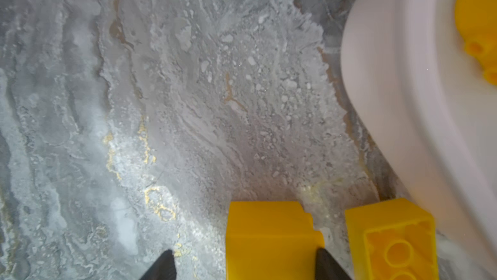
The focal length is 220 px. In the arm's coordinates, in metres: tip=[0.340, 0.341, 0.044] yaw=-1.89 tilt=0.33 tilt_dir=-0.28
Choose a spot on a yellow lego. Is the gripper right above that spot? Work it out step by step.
Yellow lego: at (270, 251)
Going straight down, the gripper lands at: (240, 262)
Offset right in the picture ≈ 0.012 m
Offset up in the picture ≈ 0.007 m
Picture right, in the arm's axes = (cos(yaw), sin(yaw)) = (cos(-1.89), sin(-1.89)) = (-0.314, -0.949)
Picture up, in the arm's axes = (-sin(yaw), cos(yaw)) = (0.949, -0.314)
Move = offset right × picture right + offset up × picture up = 0.012 × (-0.314, -0.949) + 0.007 × (0.949, -0.314) = (0.003, -0.014) m
Goal = tip + move = (0.340, 0.341) + (0.003, -0.014) = (0.343, 0.327) m
Distance to move = √(0.003² + (-0.014)²) = 0.014 m
Lined up (within 0.02 m)? 0.014 < 0.02, so yes
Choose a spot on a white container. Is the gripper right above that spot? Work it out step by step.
White container: at (415, 118)
Going straight down, the gripper lands at: (240, 262)
Offset right in the picture ≈ 0.041 m
Offset up in the picture ≈ 0.060 m
Picture right, in the arm's axes = (cos(yaw), sin(yaw)) = (cos(-1.89), sin(-1.89)) = (-0.314, -0.949)
Picture up, in the arm's axes = (-sin(yaw), cos(yaw)) = (0.949, -0.314)
Move = offset right × picture right + offset up × picture up = 0.041 × (-0.314, -0.949) + 0.060 × (0.949, -0.314) = (0.044, -0.058) m
Goal = tip + move = (0.340, 0.341) + (0.044, -0.058) = (0.384, 0.283) m
Distance to move = √(0.044² + (-0.058)²) = 0.073 m
Lined up (within 0.02 m)? 0.073 ≥ 0.02, so no
